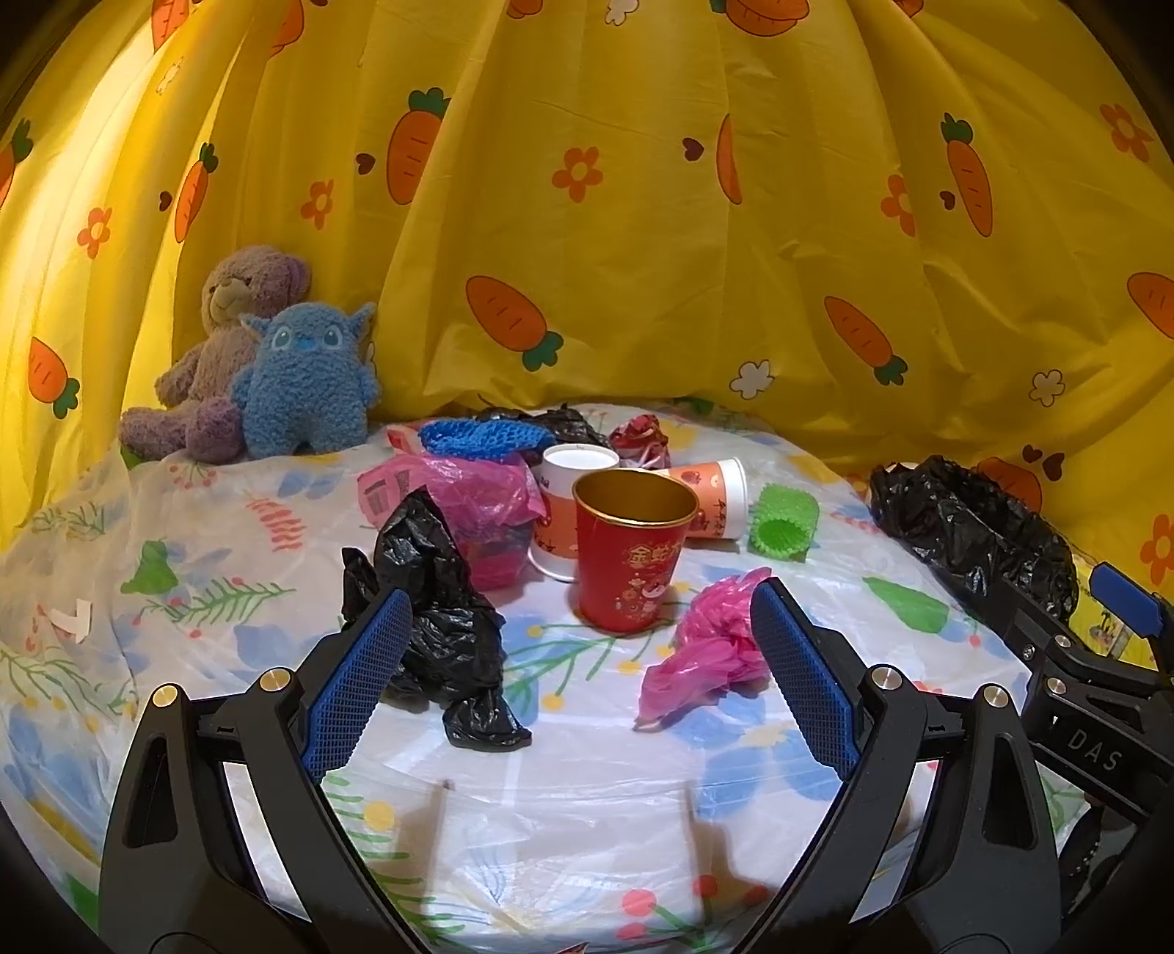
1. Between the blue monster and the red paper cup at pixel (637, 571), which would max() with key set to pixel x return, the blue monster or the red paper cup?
the red paper cup
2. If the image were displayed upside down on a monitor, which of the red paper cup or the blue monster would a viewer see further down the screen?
the blue monster
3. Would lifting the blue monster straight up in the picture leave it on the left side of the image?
yes
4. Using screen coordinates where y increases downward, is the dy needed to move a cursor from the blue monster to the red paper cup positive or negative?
positive
